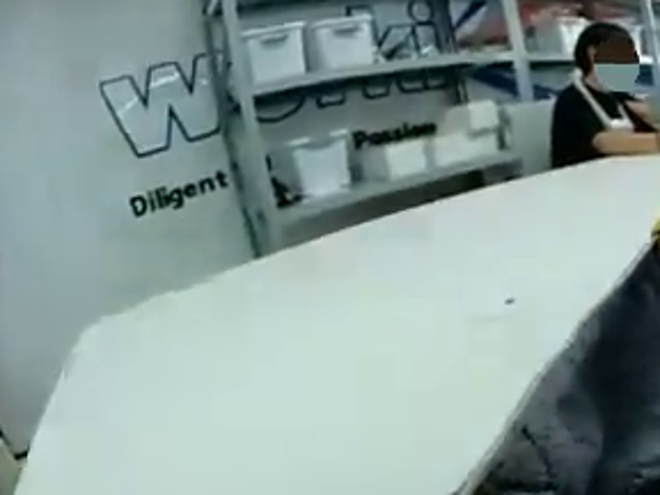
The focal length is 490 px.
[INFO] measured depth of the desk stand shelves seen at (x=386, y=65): 2.16 metres
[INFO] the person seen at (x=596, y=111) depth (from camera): 1.42 metres
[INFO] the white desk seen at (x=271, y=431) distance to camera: 0.32 metres
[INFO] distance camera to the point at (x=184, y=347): 0.56 metres
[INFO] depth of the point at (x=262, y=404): 0.36 metres
